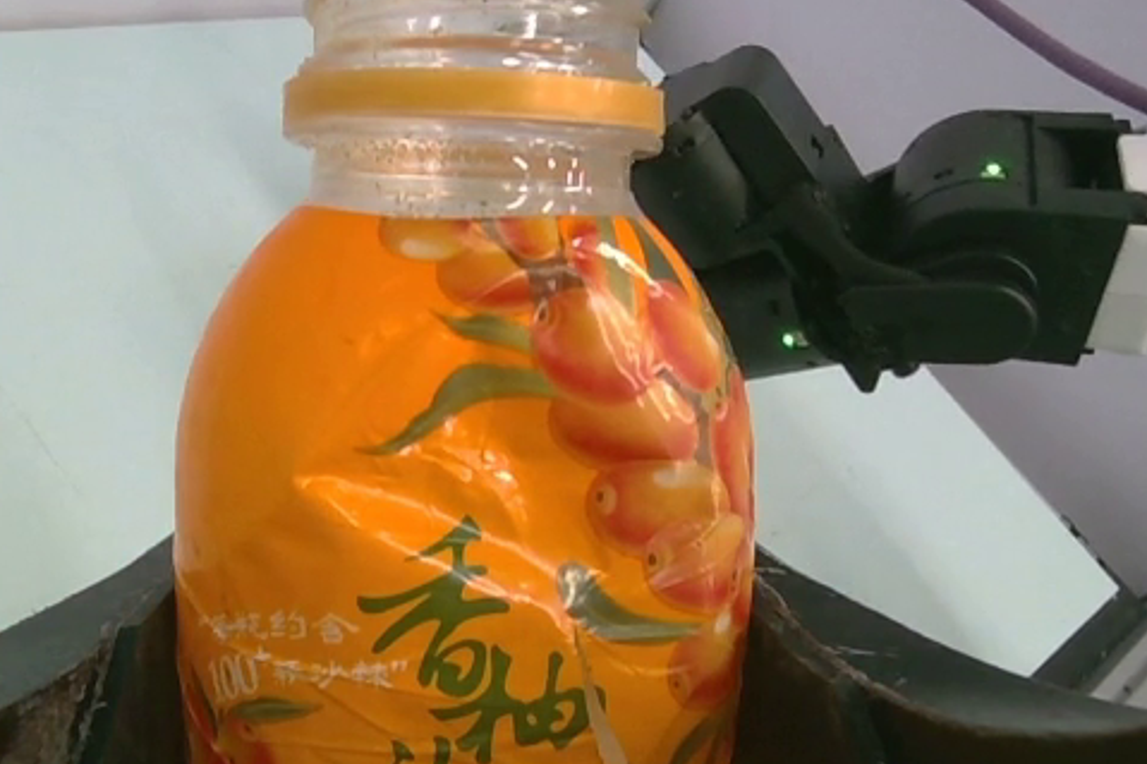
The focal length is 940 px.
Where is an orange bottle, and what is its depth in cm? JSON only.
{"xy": [465, 525], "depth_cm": 8.9}
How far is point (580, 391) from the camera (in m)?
0.091
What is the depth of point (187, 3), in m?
0.699
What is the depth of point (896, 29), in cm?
81.0
